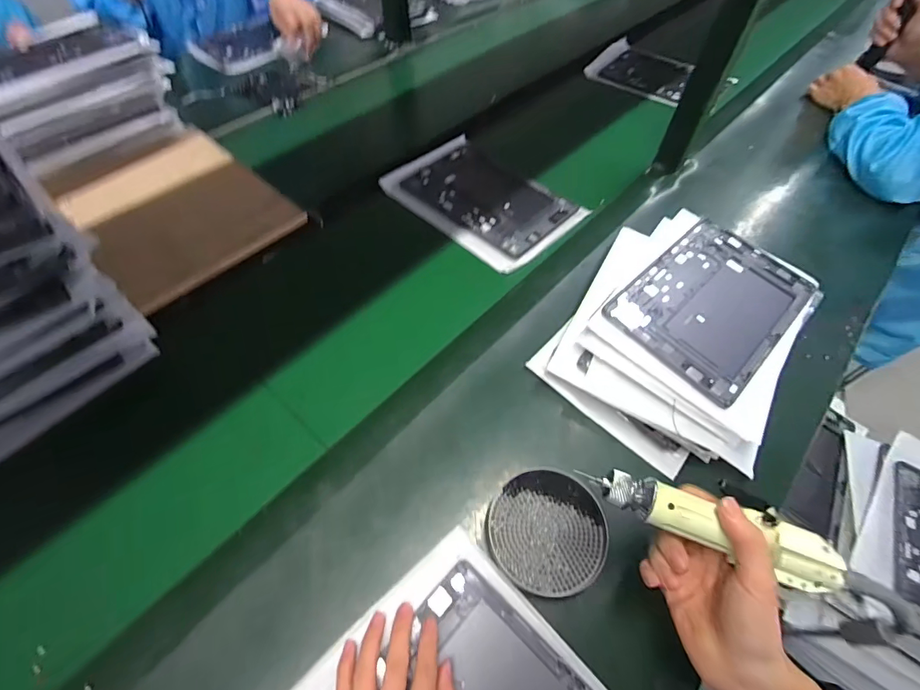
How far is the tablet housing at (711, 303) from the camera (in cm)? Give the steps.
Edges: (655, 258), (771, 352)
Real size: about 18.5 cm
Apparent size = sqrt((771 - 655)^2 + (352 - 258)^2) = 149 px
Focal length: about 440 px
Distance from the camera = focal length * real size / apparent size = 440 * 18.5 / 149 = 54.6 cm
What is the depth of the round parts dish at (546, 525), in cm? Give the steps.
Edges: (546, 468), (547, 598)
Real size: about 12.9 cm
Apparent size = sqrt((547 - 546)^2 + (598 - 468)^2) = 130 px
Distance from the camera = focal length * real size / apparent size = 440 * 12.9 / 130 = 43.7 cm
